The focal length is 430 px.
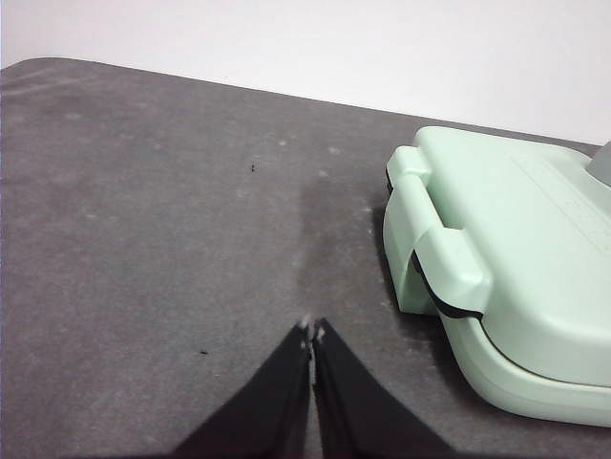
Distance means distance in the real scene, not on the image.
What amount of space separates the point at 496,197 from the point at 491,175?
0.115 feet

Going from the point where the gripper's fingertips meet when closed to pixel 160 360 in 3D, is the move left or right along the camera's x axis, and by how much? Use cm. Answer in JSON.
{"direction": "left", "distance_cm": 8.6}

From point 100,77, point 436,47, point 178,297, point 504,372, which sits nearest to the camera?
point 504,372

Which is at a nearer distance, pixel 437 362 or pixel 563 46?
pixel 437 362

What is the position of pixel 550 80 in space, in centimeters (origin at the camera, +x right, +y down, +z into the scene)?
(37.8, -23.8, 69.4)

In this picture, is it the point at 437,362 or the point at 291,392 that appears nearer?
the point at 291,392

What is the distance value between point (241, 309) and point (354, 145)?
1.095 feet

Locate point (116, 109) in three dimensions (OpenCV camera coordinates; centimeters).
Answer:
(-23.8, -14.6, 52.9)

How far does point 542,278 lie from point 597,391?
5.8 centimetres

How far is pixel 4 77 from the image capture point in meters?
0.562

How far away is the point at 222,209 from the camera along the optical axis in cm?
38.3

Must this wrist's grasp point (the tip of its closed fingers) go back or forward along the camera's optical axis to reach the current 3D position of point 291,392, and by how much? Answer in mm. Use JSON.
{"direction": "back", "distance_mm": 38}

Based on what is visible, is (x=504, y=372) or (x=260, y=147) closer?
(x=504, y=372)

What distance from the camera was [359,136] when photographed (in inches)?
23.37

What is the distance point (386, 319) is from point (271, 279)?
0.087 meters

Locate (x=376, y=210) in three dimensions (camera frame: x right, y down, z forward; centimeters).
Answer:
(6.3, -1.9, 42.9)

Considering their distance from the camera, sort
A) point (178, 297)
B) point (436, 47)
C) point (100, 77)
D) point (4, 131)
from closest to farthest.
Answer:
point (178, 297), point (4, 131), point (100, 77), point (436, 47)

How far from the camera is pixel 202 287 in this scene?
297 mm

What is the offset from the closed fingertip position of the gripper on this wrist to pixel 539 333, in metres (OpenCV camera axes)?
(0.101, 0.017, 0.073)

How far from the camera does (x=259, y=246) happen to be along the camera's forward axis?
347mm

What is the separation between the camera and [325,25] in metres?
0.644

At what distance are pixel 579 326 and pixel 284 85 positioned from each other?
0.589 meters

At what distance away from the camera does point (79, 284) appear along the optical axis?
28.1 centimetres

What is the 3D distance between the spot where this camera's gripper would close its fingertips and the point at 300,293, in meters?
0.188

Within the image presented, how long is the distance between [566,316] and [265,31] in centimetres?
58.9

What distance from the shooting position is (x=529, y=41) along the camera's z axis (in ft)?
2.168

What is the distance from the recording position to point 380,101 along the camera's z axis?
0.707 meters
